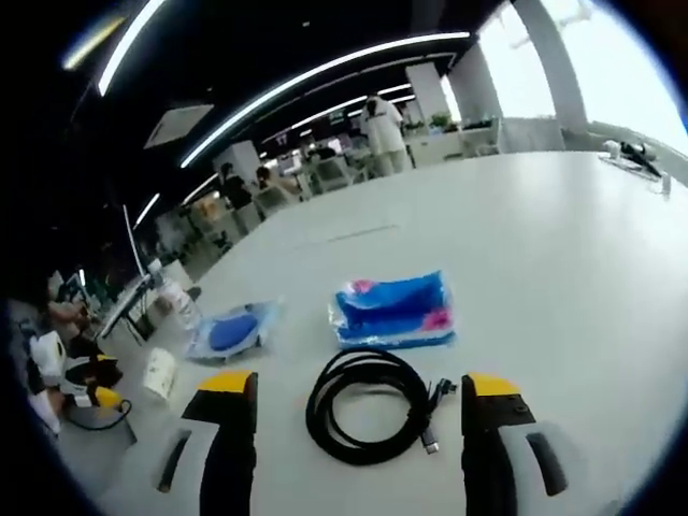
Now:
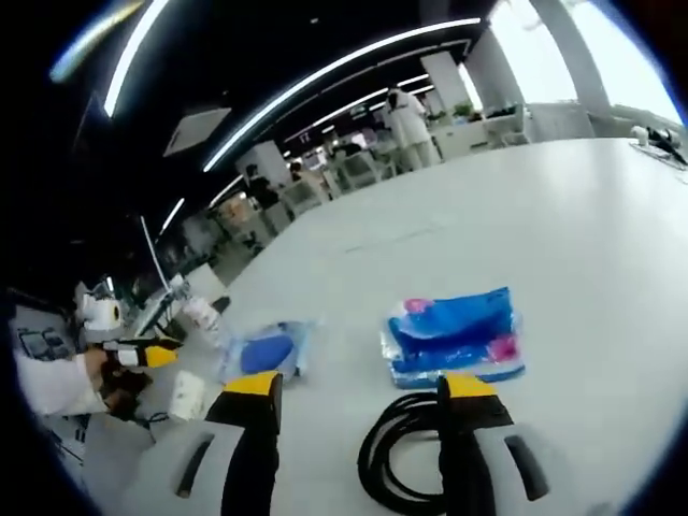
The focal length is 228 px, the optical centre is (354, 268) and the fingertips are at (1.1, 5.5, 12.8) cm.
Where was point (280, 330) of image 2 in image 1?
[246, 311]
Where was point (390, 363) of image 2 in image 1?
[336, 330]
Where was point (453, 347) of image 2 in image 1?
[392, 318]
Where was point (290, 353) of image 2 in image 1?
[254, 329]
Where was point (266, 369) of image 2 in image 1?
[232, 344]
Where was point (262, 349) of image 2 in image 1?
[229, 328]
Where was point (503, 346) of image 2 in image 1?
[435, 317]
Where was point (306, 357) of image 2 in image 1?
[267, 331]
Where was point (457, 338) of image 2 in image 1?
[395, 309]
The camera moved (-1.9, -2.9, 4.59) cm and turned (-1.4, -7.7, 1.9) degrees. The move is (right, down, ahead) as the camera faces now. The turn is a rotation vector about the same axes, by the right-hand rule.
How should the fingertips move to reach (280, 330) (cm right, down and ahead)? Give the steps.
In image 1: (246, 311)
Lens distortion: small
Corrected for the turn = (246, 311) rotated by (1.4, 7.7, -1.9) degrees = (283, 306)
Parallax in y = 306 − 330 = -24 px
Pixels from centre = 306 − 268 = 38 px
Depth = (focal length × move down − pixels from centre × move ahead) ÷ parallax = (228 × (-2.9) − 38 × 4.59) ÷ (-24) = (-661.2 − 174.42) ÷ (-24) = -835.62 ÷ (-24) = 34.8 cm
Right of the camera ≈ -12.2 cm
Down from the camera ≈ 10.1 cm
From the fingertips = (right, down, depth) − fingertips = (-12.2, 10.1, 34.8) − (1.1, 5.5, 12.8) = (-13.3, 4.6, 22.0) cm
Between the fingers? no
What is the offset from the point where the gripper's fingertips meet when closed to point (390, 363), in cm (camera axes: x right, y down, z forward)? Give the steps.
In image 1: (336, 330)
Lens distortion: too large to triangulate
Depth ≈ 20.3 cm
Right of the camera ≈ 3.4 cm
Down from the camera ≈ 9.1 cm
From the fingertips = (right, down, depth) − fingertips = (3.4, 9.1, 20.3) − (1.1, 5.5, 12.8) = (2.3, 3.6, 7.5) cm
Between the fingers? no
